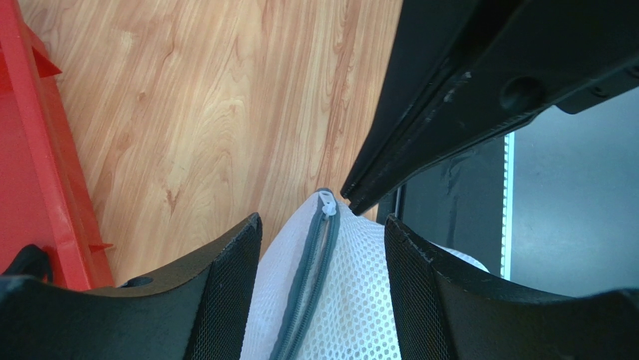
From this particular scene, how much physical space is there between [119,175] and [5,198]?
9.1cm

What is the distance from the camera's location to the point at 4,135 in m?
0.293

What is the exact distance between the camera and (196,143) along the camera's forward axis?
325mm

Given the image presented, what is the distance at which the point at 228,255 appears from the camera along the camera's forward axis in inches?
3.90

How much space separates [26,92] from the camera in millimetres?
234

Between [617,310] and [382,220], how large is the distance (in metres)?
0.310

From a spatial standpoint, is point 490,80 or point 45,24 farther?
point 45,24

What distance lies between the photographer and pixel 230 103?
34.0cm

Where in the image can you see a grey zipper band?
(311,277)

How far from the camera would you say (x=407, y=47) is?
0.082 meters

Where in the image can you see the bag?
(352,300)

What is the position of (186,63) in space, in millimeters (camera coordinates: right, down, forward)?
(-145, -127, 341)

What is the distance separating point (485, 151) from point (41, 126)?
416mm

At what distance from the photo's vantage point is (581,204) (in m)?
0.382

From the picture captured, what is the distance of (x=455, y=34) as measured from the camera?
7.2cm

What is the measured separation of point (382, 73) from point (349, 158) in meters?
0.114

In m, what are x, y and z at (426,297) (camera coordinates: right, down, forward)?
(0.028, 0.031, 0.088)

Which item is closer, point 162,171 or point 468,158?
point 162,171

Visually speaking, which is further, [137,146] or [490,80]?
[137,146]
